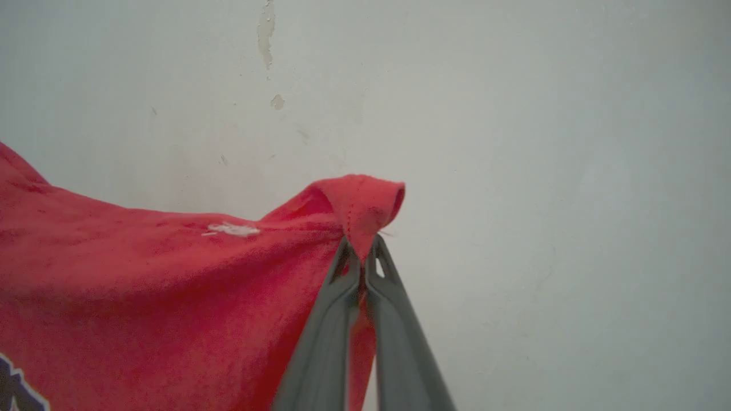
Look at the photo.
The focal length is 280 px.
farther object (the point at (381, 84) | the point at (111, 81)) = point at (111, 81)
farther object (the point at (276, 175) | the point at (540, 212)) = point at (276, 175)
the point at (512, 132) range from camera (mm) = 300
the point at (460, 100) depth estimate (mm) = 312
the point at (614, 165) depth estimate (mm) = 292
